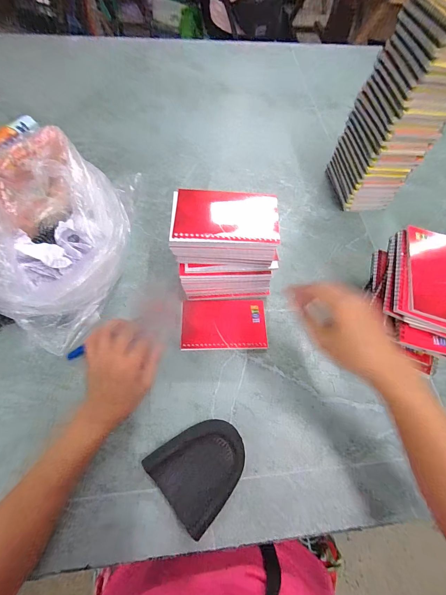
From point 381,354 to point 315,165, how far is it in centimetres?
50.8

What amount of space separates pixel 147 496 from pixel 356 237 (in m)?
0.536

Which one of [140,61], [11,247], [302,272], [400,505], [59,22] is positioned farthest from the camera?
[59,22]

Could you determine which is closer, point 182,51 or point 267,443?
point 267,443

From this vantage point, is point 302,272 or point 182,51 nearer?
point 302,272

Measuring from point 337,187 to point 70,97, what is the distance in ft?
2.349

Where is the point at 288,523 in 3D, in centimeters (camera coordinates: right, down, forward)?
(7.8, 26.7, 32.7)

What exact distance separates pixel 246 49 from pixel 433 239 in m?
0.894

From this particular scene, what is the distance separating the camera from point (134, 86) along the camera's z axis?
2.498 ft

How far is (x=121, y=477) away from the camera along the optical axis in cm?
34.3

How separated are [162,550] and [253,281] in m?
0.341

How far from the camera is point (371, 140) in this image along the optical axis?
0.465 m

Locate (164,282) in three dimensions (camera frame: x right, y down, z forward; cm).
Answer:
(-10.0, -2.5, 47.4)

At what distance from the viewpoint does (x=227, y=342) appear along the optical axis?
41.6 centimetres

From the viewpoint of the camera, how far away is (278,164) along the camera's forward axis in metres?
0.621

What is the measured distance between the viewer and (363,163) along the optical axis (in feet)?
1.597

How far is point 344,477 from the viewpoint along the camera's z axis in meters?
0.352

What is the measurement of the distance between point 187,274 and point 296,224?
26.9 cm

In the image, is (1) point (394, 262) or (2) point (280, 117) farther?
(2) point (280, 117)

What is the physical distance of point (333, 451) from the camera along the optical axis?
366 mm

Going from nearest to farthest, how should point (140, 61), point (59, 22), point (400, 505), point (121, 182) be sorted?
1. point (400, 505)
2. point (121, 182)
3. point (140, 61)
4. point (59, 22)

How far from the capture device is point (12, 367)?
0.396m

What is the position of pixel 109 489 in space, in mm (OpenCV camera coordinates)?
(-138, 233, 337)
